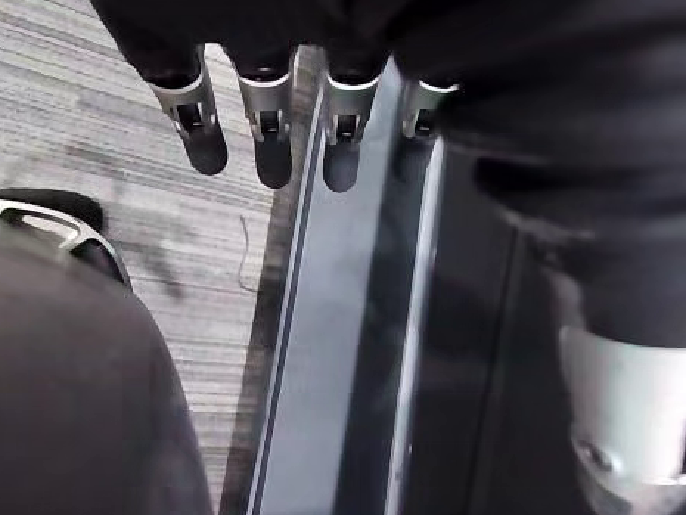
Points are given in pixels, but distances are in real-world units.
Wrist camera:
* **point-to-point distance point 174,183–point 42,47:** 204 millimetres
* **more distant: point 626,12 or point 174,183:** point 174,183
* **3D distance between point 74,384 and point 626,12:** 108 millimetres
